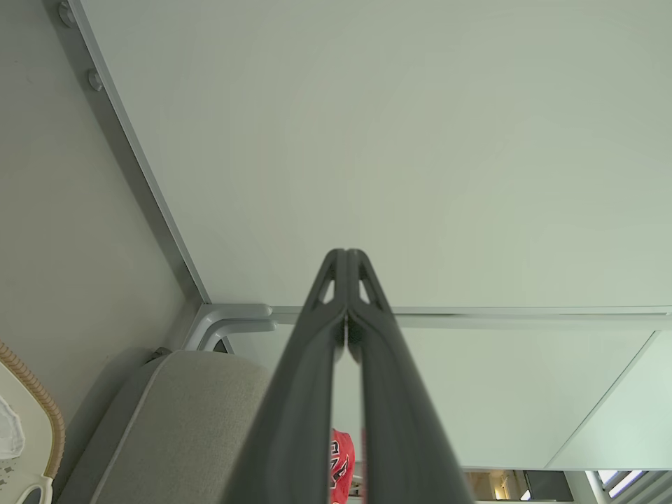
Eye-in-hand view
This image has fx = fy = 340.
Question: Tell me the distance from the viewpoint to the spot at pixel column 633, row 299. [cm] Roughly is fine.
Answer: 77 centimetres

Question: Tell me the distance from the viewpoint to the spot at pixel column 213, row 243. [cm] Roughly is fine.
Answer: 76 centimetres

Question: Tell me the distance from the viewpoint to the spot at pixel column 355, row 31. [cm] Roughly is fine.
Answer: 52 centimetres

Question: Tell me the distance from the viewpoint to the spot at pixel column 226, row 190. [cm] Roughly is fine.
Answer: 68 centimetres

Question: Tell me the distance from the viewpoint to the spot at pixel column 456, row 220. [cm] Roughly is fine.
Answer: 69 centimetres

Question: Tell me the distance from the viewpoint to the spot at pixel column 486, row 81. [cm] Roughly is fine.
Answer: 54 centimetres

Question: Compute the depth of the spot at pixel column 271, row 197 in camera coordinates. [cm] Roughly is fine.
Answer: 69 centimetres

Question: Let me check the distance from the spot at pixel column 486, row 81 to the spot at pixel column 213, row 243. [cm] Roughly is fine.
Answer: 61 centimetres

